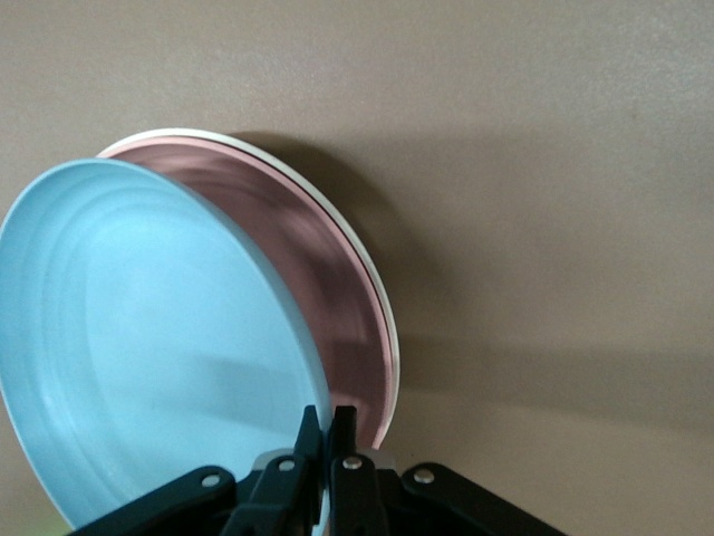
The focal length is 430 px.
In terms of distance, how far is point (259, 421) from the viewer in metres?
0.176

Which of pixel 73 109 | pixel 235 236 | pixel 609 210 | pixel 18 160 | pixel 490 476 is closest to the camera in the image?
pixel 235 236

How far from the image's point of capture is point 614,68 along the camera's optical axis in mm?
148

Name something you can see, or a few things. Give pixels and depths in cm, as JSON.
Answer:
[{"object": "cream-beige plate", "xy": [379, 294], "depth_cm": 16.9}, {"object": "flat pale pink plate", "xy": [340, 300], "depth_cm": 17.9}]

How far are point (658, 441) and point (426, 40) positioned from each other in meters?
0.189

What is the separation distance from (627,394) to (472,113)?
132 mm

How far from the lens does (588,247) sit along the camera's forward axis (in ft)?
0.549

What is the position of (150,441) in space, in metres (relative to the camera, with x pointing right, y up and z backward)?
(-0.098, -0.080, -0.200)

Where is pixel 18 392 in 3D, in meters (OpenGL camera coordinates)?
(-0.157, -0.057, -0.197)

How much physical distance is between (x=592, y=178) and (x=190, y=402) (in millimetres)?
187

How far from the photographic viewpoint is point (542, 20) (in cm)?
15.1

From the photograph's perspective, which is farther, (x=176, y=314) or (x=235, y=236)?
(x=176, y=314)

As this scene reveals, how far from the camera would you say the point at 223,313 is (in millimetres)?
167

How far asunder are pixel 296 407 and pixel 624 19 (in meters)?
0.179

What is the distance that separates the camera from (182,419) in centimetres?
19.1

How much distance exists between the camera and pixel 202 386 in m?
0.182

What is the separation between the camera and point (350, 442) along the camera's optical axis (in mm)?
132

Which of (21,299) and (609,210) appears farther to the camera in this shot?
(21,299)
